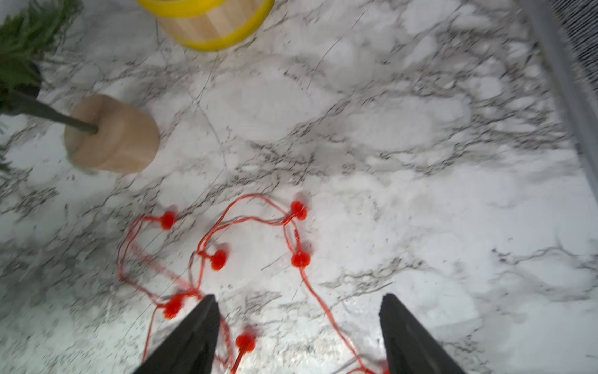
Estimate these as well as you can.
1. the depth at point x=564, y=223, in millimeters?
Maybe 209 mm.
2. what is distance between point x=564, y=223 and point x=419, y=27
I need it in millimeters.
My estimate is 222 mm.
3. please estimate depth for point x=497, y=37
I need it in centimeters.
I'd estimate 23 cm.
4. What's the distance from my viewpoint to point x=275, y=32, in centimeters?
About 27 cm from the camera.
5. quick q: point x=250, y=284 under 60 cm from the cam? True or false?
true
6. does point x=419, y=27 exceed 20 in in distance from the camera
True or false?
false
